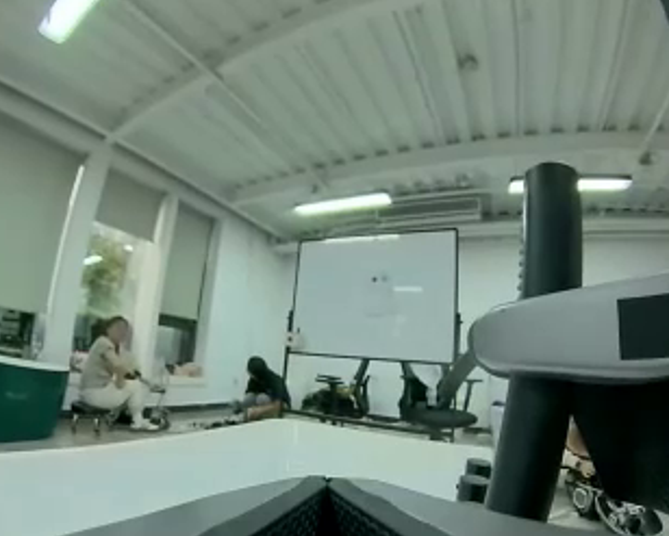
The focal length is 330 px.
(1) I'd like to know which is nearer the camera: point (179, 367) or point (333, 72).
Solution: Point (333, 72) is nearer the lens.
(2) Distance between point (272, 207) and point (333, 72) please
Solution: Looks like 2.28 m.
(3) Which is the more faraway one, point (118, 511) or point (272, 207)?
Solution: Farther: point (272, 207)
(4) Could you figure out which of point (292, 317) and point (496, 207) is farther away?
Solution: Point (496, 207) is the more distant one.
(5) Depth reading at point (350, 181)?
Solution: 3.40 m or so.
